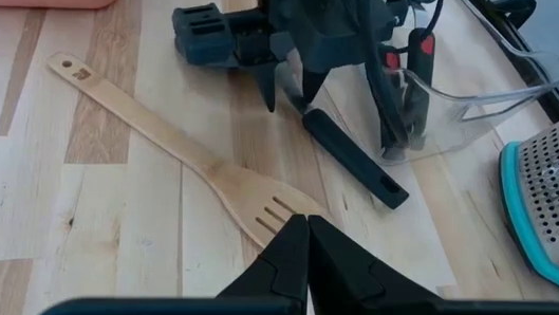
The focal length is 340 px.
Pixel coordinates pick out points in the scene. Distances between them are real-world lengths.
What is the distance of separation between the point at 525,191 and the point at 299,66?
253 mm

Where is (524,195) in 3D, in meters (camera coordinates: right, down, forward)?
(0.224, 0.034, 0.312)

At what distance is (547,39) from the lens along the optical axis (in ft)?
7.762

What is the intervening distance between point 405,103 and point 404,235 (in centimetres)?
11.3

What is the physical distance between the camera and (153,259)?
9.44 inches

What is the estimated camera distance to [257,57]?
279mm

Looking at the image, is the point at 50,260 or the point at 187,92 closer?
the point at 50,260

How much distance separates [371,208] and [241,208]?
0.381 feet

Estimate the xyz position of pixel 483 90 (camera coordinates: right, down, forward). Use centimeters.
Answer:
(25.9, -8.5, 43.9)

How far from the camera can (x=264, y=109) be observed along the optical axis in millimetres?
341

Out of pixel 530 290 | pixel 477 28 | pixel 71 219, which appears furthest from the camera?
pixel 477 28

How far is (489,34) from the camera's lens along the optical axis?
0.519 metres

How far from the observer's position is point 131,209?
0.841 ft

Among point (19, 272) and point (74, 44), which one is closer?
point (19, 272)

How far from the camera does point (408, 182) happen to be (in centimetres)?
32.9

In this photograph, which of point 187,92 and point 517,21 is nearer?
point 187,92

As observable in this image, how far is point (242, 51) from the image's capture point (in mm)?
274

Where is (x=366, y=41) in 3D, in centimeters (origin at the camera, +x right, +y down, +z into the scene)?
(5.4, -7.2, 21.7)

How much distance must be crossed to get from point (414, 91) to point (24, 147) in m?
0.303

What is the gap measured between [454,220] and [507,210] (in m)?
0.053

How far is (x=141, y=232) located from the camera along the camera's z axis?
24.8 centimetres

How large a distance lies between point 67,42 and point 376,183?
1.057 feet

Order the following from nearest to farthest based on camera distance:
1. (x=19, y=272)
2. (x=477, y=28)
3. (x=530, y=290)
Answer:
(x=19, y=272) → (x=530, y=290) → (x=477, y=28)
